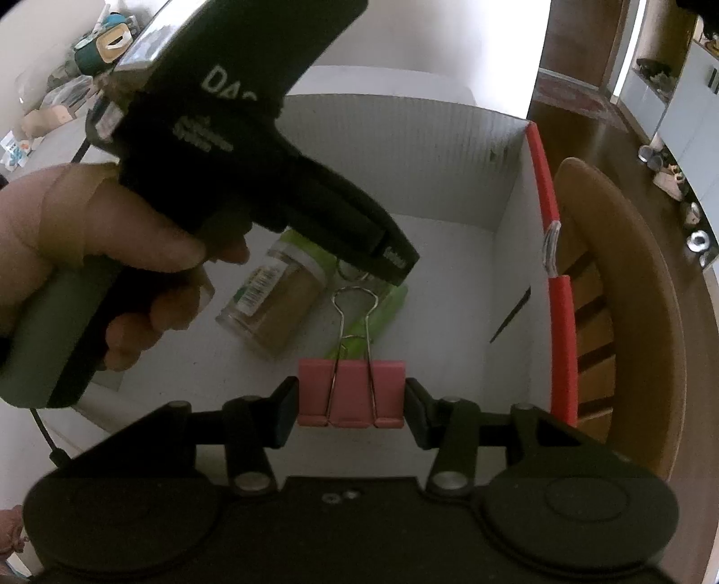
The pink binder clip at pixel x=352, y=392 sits 5.0 inches from the camera.
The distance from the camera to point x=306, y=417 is 4.8 inches.
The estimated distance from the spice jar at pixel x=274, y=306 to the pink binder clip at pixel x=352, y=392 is 3.5 inches.
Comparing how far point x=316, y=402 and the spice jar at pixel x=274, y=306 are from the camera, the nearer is point x=316, y=402.
